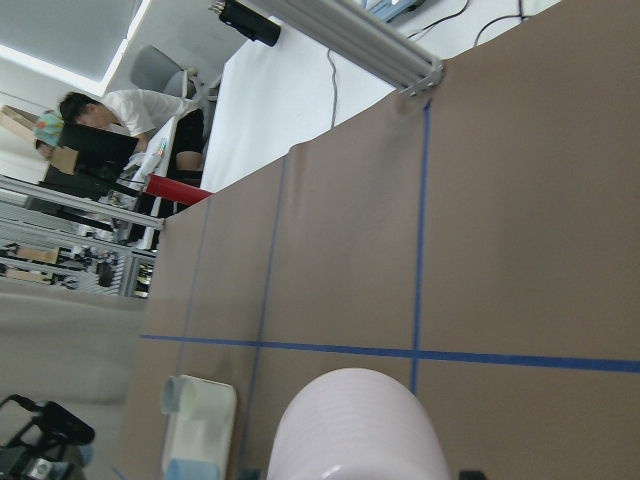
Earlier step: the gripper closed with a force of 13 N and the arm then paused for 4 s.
Where along the depth axis is the spot at x=336, y=186, counting from the camera? Answer: About 69.9 cm.
Where along the depth axis is the cup at x=350, y=430, counting from the camera? Answer: About 14.4 cm.
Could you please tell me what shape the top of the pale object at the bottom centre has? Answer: Its top is rounded, like a smooth dome.
Estimate the true distance between the spot at x=336, y=186 and the cup at x=350, y=430. Answer: About 57.3 cm.
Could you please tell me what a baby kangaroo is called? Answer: A baby kangaroo is called a joey.
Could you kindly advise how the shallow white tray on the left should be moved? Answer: Keep it level and move it slowly so that the items in it don't slide or tip out.
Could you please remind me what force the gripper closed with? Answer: The gripper closed with a force of 13 N.
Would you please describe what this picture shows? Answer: It shows a tilted view of a brown work surface marked with blue lines, with a pale rounded object in front, a white tray to the left, and a person leaning over a desk in the background.
